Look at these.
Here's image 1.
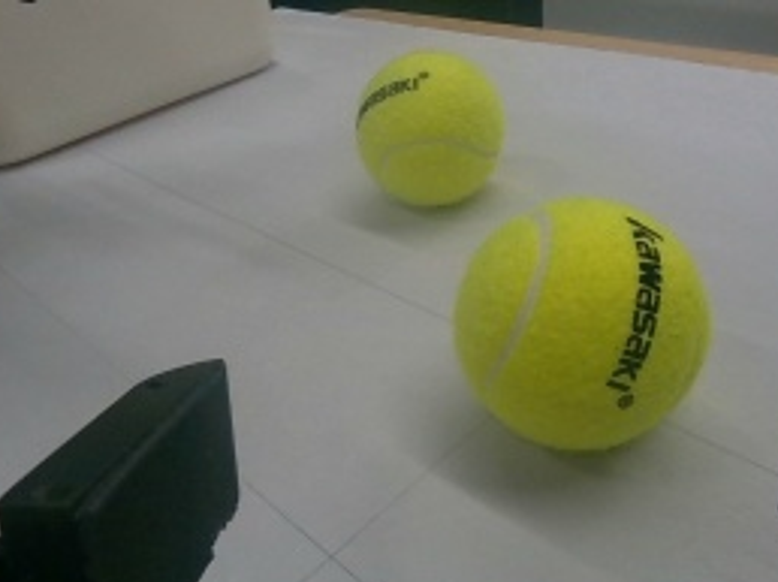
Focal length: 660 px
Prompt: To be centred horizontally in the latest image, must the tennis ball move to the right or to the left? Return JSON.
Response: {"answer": "left"}

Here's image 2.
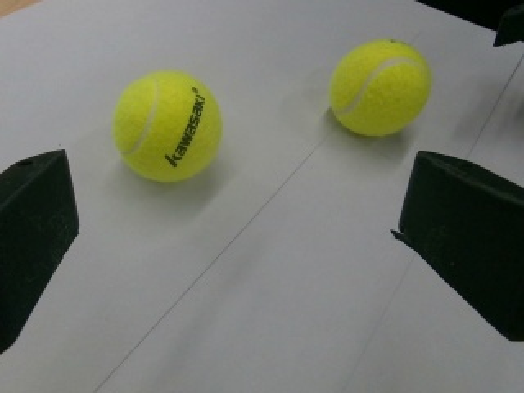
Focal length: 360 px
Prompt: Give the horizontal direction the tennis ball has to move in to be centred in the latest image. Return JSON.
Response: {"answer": "right"}

